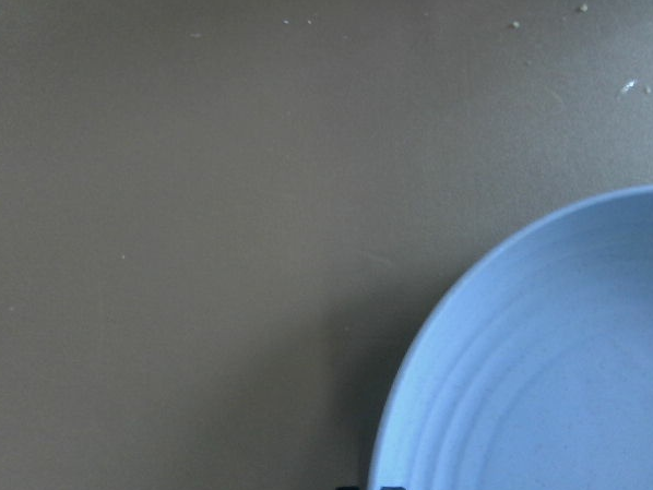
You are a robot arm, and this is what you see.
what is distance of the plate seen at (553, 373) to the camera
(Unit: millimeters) around 174mm
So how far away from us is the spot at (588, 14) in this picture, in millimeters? around 198mm
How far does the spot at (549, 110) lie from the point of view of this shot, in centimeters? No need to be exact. around 19cm
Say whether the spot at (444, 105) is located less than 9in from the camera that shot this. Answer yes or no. yes
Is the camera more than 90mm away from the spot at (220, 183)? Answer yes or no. yes
